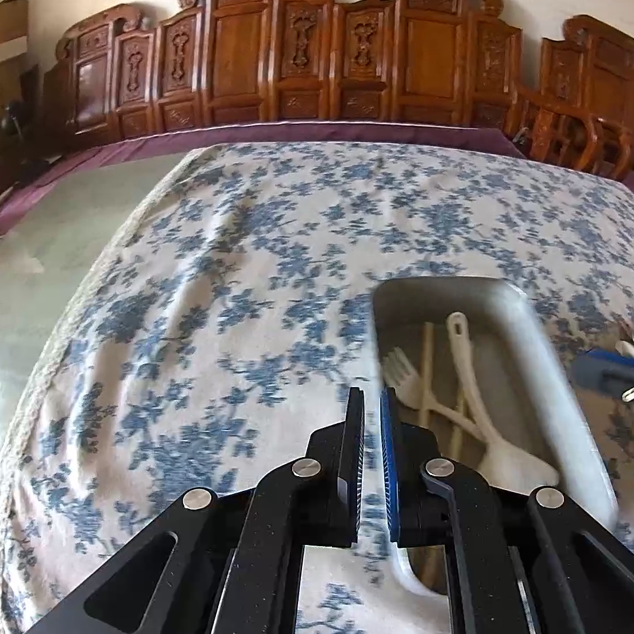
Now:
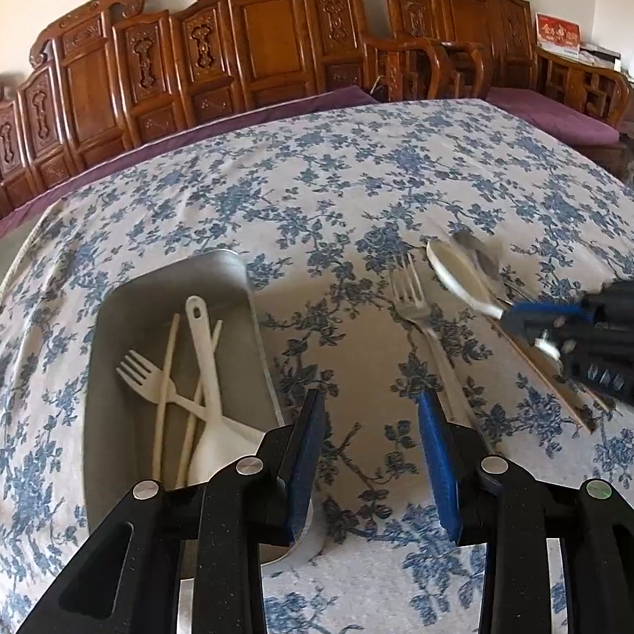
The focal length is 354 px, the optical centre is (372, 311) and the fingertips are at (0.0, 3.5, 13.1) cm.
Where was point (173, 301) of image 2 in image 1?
[429, 309]
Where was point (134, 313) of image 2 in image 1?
[389, 308]
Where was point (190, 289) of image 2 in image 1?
[451, 304]
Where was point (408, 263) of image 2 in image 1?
[607, 334]
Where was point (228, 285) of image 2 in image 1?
[488, 312]
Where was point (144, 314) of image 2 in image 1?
[392, 312]
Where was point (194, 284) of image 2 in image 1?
[456, 301]
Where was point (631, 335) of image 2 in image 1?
out of view
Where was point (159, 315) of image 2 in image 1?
[403, 316]
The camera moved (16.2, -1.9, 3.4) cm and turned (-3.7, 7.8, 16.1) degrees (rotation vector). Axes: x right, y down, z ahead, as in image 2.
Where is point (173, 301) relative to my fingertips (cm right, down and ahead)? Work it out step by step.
Same point in image 1: (429, 309)
Lens distortion: too large to triangulate
Depth by eye ≈ 24.5 cm
Right of the camera ≈ -15.5 cm
Down from the camera ≈ -0.8 cm
Offset = (right, down, depth) - fingertips = (-15.5, -0.8, 24.5) - (0.0, 3.5, 13.1) = (-15.5, -4.3, 11.4) cm
Between the fingers? no
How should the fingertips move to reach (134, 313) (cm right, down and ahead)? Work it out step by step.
Same point in image 1: (389, 308)
Lens distortion: too large to triangulate
Depth by eye ≈ 23.0 cm
Right of the camera ≈ -18.6 cm
Down from the camera ≈ 0.2 cm
Offset = (right, down, depth) - fingertips = (-18.6, 0.2, 23.0) - (0.0, 3.5, 13.1) = (-18.6, -3.3, 9.9) cm
Between the fingers? no
